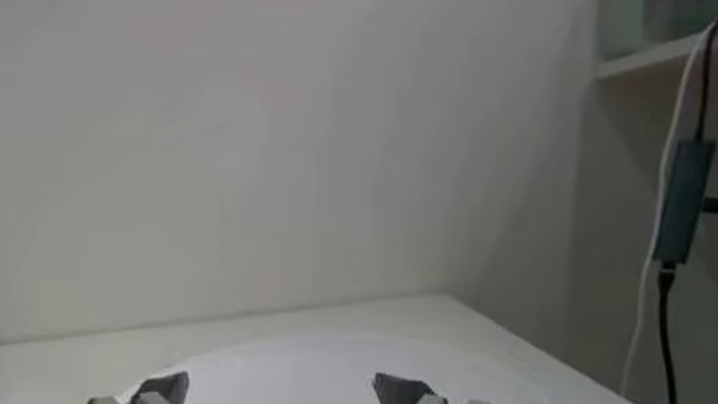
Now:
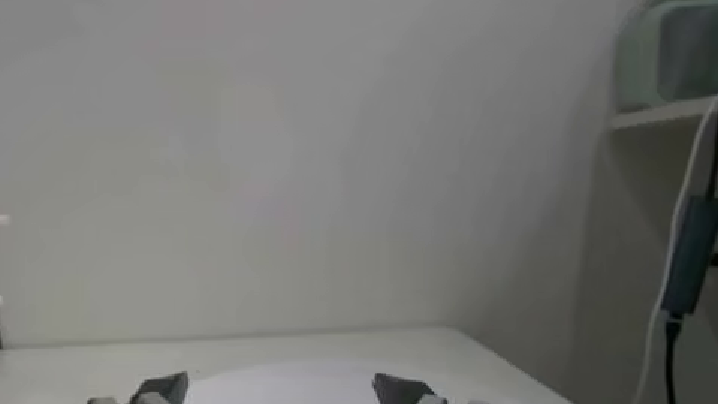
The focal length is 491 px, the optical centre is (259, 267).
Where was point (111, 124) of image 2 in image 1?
[81, 108]
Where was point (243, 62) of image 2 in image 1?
[210, 33]
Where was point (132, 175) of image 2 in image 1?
[106, 159]
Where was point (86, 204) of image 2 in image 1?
[62, 191]
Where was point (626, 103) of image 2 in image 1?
[612, 50]
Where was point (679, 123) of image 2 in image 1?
[668, 65]
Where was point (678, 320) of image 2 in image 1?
[671, 271]
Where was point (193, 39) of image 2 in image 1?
[158, 12]
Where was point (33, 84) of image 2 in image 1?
out of view
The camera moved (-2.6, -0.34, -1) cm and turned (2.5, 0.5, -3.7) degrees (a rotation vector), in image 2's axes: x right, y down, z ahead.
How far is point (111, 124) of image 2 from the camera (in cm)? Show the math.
In image 1: (81, 108)
Lens distortion: small
Without the rotation = (81, 108) rotated by (-2.5, -0.5, 3.7) degrees = (88, 120)
Disparity in x = 88 - 111 = -23 px
Pixels from centre = 88 - 259 = -171 px
Depth = (focal length · move right - pixels from centre · move ahead) / disparity = (491 · (-2.6) - (-171) · (-1)) / (-23) = (-1276.6 - 171) / (-23) = -1447.6 / (-23) = 62.9 cm
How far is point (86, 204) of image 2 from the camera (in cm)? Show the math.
In image 1: (62, 191)
Lens distortion: small
Without the rotation = (62, 191) rotated by (-2.5, -0.5, 3.7) degrees = (63, 200)
Disparity in x = 63 - 86 = -23 px
Pixels from centre = 63 - 259 = -196 px
Depth = (focal length · move right - pixels from centre · move ahead) / disparity = (491 · (-2.6) - (-196) · (-1)) / (-23) = (-1276.6 - 196) / (-23) = -1472.6 / (-23) = 64.0 cm
